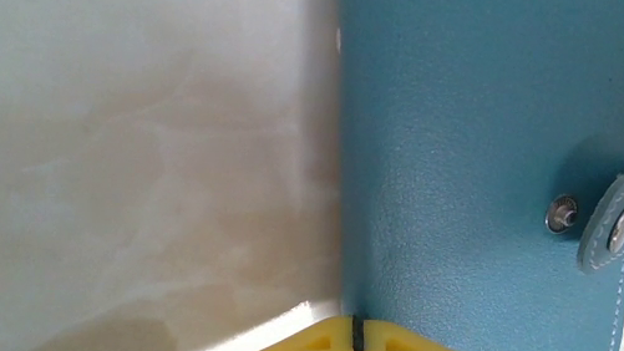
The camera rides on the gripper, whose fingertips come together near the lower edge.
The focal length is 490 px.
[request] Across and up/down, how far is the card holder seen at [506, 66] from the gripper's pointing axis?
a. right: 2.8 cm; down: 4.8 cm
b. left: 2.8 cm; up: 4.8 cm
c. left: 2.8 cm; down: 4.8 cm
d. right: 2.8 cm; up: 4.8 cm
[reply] d.
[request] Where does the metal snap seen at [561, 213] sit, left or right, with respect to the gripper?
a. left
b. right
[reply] b.
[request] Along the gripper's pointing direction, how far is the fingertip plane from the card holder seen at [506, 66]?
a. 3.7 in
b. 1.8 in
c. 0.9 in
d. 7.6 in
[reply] c.
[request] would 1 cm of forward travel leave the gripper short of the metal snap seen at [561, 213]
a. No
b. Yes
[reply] b.
